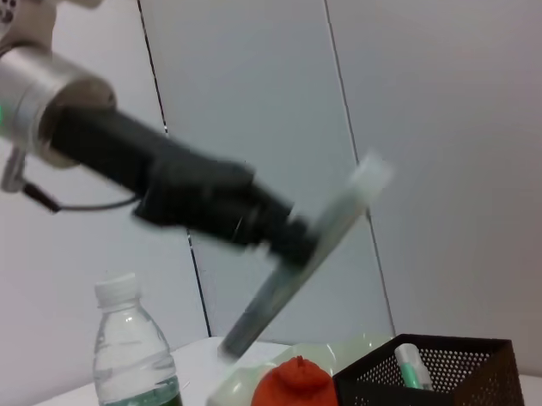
Input: Camera-to-green-capped glue stick at [415, 366] range?
Output: Around 31 centimeters
Input: Along the viewing direction, how far away is pixel [348, 21]?
Output: Around 59 centimeters
Input: how far away is pixel [201, 114] from the camera in this shot
Output: Around 83 centimeters
